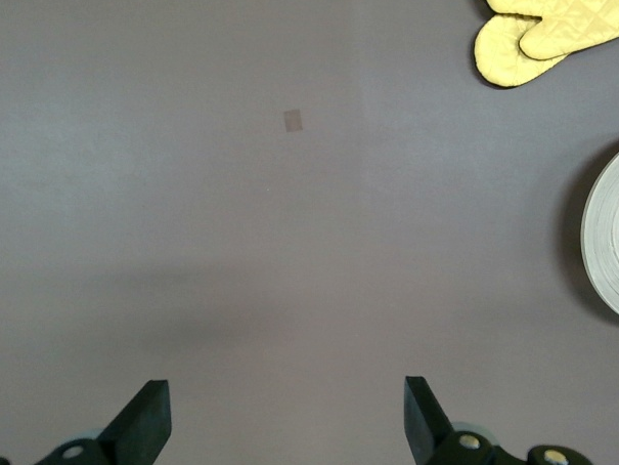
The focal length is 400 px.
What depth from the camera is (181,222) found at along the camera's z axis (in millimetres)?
581

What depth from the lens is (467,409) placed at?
0.60 m

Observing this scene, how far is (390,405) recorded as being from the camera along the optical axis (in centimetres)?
60.5

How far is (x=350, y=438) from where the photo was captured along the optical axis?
61.2 cm

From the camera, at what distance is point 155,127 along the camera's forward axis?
0.57 metres

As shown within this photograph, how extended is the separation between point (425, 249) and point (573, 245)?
222 mm

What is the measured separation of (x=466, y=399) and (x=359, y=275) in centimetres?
25.8

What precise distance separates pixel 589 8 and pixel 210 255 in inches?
24.62

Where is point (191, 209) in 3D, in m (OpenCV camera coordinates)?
(-0.171, -0.034, 0.579)

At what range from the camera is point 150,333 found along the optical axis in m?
0.60

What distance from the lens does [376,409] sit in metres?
0.61

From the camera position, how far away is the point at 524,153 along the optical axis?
567mm

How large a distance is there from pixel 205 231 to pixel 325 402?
12.48 inches

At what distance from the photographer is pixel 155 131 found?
22.43 inches

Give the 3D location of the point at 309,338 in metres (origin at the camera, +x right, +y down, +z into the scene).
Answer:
(0.000, 0.159, 0.596)

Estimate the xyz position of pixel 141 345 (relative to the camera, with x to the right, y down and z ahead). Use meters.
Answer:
(-0.255, 0.172, 0.601)

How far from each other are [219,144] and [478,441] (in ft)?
1.74

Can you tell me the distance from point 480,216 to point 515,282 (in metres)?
0.11
